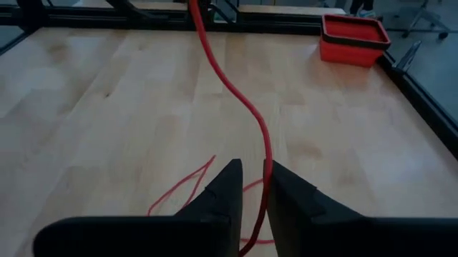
Input: Find the true width of the red bin.
[a] 11 centimetres
[b] 5 centimetres
[c] 7 centimetres
[d] 3 centimetres
Output: [a]
Input: Estimate depth: the red bin.
[a] 40 centimetres
[b] 13 centimetres
[c] 22 centimetres
[d] 71 centimetres
Output: [a]
